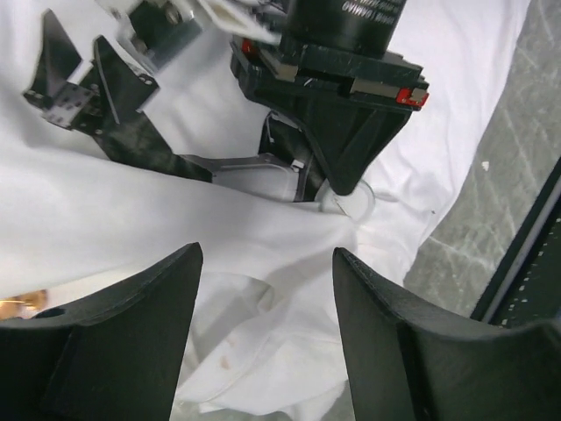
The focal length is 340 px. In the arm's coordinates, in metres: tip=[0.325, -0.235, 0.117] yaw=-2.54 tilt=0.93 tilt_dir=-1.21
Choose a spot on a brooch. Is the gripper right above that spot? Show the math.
Brooch: at (19, 303)
Going straight down, the gripper lands at: (231, 238)
Offset right in the picture ~ -0.128 m
Offset up in the picture ~ -0.040 m
Picture right, in the arm's axes = (cos(yaw), sin(yaw)) = (cos(-2.54), sin(-2.54)) = (-0.824, -0.566)
Picture up, in the arm's axes = (-sin(yaw), cos(yaw)) = (0.566, -0.824)
Move = offset right * picture right + offset up * picture up = -0.128 * (-0.824, -0.566) + (-0.040) * (0.566, -0.824) = (0.083, 0.105) m
Target = tip + move = (0.325, -0.235) + (0.083, 0.105) = (0.408, -0.130) m
Distance to move = sqrt(0.083**2 + 0.105**2) = 0.134 m
Lined up (within 0.02 m)? 0.134 >= 0.02, so no
